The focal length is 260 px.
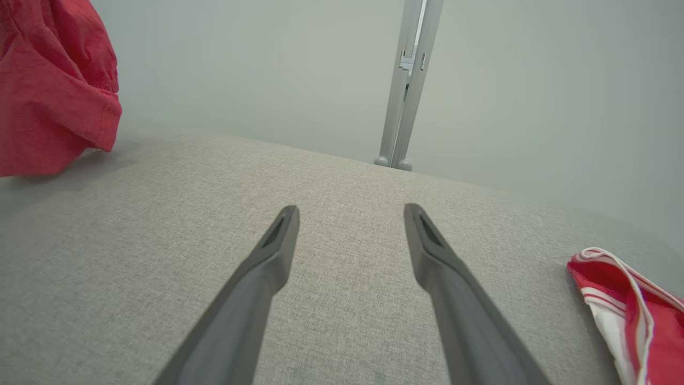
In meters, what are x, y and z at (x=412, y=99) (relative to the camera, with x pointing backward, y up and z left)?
(-0.655, 0.227, -0.179)

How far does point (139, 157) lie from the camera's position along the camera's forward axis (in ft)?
1.18

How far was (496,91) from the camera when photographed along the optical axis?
0.59 m

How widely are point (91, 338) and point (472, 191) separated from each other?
0.42m

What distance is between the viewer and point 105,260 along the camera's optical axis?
0.21 meters

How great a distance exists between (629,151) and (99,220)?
0.97 meters

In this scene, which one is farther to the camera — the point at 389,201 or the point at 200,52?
the point at 200,52

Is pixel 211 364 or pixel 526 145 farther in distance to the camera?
pixel 526 145

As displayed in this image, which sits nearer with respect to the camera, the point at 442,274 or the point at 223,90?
the point at 442,274

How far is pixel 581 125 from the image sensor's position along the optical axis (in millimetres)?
579

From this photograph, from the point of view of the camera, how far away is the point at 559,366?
0.17m

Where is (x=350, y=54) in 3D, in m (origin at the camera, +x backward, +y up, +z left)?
(-0.630, 0.327, -0.025)

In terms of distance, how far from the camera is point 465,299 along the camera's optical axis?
0.217 ft

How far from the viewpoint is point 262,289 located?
0.237 ft

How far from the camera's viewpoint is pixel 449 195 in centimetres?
35.4

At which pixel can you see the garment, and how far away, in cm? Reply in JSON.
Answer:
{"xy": [53, 91], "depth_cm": 24.7}

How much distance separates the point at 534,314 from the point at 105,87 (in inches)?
19.69

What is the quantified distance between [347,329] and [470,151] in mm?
629
